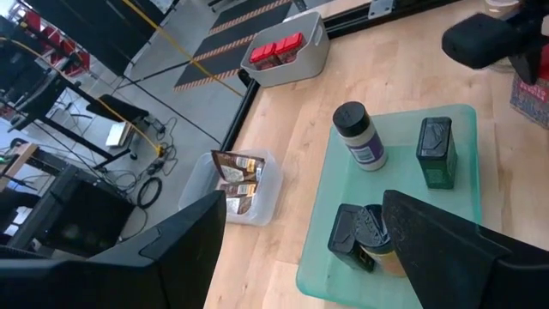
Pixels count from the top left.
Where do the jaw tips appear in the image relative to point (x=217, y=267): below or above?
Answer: Above.
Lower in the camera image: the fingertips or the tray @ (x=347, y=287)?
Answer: The tray @ (x=347, y=287).
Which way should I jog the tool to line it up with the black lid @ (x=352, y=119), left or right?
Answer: Right.
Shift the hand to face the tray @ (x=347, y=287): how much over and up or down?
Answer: Right: 0.08 m, down: 0.22 m.
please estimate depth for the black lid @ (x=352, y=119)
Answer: ~0.35 m.
